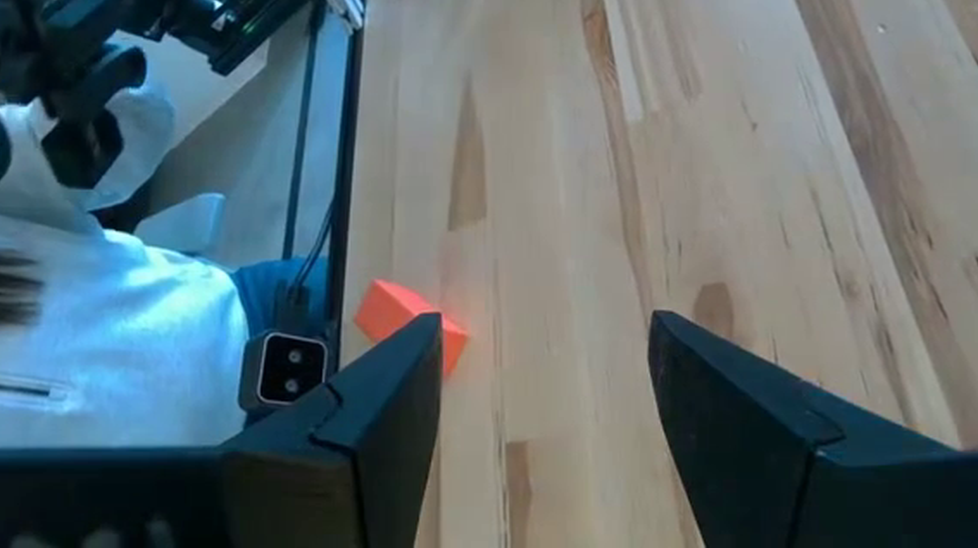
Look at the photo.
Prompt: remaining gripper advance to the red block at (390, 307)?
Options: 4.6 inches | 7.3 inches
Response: 7.3 inches

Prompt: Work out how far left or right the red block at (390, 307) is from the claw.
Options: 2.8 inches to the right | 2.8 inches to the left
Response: 2.8 inches to the left

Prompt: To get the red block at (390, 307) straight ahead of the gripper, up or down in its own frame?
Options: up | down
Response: down

